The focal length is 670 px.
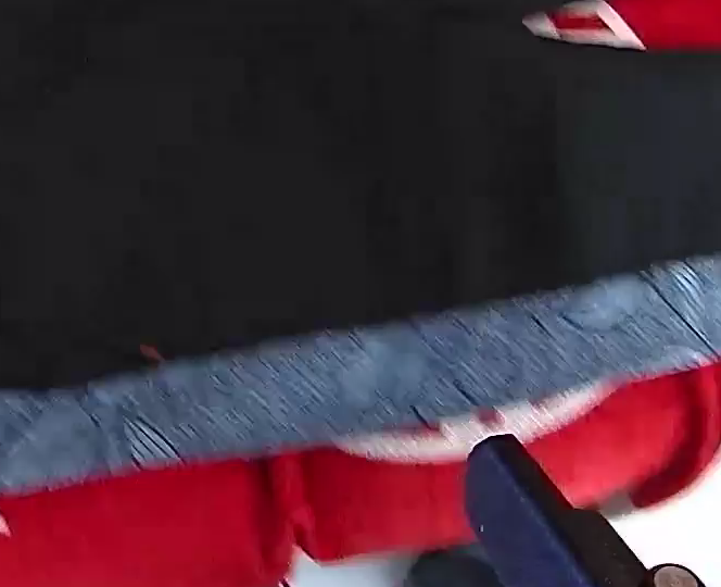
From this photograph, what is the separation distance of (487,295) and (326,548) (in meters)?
0.140

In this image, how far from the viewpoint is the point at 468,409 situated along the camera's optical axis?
299 millimetres

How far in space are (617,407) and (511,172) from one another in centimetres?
12.8

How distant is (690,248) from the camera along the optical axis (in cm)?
31.3

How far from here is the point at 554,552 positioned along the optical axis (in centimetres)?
9.0

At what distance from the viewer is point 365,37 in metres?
0.314

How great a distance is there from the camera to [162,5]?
1.007ft

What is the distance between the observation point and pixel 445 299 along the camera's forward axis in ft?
0.960

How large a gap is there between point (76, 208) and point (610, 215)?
9.76 inches

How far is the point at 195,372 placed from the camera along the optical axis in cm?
27.3

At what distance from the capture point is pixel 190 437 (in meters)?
0.275

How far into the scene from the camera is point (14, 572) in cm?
27.3

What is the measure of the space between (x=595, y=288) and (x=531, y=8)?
0.499ft

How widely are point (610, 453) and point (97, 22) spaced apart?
34.0 centimetres

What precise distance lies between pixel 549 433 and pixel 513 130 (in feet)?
0.469

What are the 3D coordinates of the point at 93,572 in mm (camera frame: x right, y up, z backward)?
(-118, -134, -281)

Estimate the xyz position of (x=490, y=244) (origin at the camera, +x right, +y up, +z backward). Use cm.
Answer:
(5.9, 2.1, -30.0)

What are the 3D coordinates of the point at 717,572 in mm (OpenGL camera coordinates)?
(549, -403, -833)
